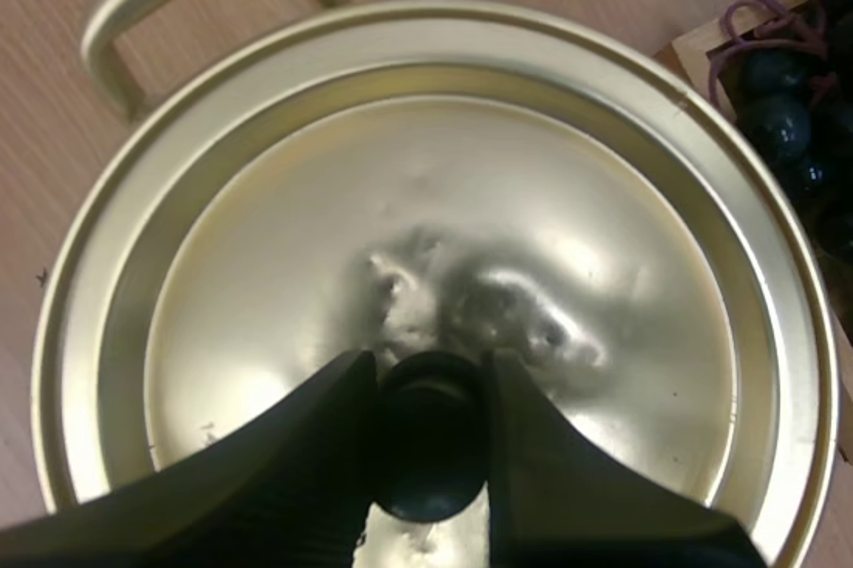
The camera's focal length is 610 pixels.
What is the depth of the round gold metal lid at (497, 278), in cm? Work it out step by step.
True size ≈ 16.6 cm
Edge pixels: (70, 234), (825, 313)
Size in the image = √((825 - 70)² + (313 - 234)²) = 759 px
Depth = focal length × true size / size in the image = 610 × 16.6 / 759 = 13.3 cm
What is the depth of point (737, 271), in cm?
13.9
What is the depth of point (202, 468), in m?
0.075
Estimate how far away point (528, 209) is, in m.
0.139
